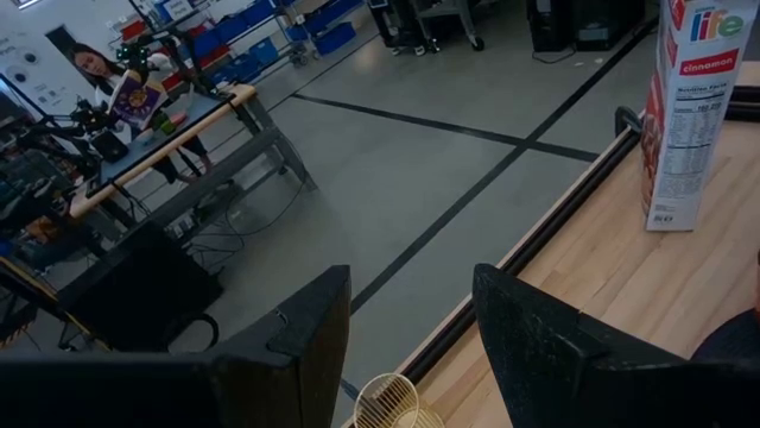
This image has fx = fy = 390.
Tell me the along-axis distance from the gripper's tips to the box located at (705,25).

0.310 m

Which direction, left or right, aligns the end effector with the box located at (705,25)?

right

